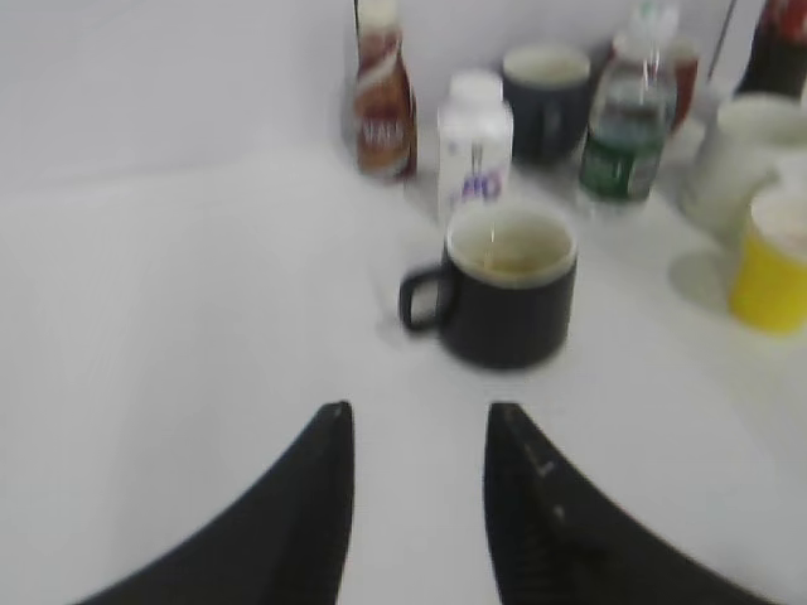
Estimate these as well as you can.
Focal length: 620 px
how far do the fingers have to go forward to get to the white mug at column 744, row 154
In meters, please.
About 0.364 m.
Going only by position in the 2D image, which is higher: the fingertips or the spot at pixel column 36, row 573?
The fingertips.
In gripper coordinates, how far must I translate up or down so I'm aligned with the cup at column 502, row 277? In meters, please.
Down: 0.051 m.
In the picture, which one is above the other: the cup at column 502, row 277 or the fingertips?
The cup at column 502, row 277.
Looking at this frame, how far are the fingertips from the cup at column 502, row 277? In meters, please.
About 0.248 m.
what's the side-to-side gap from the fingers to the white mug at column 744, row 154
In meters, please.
Right: 0.245 m.
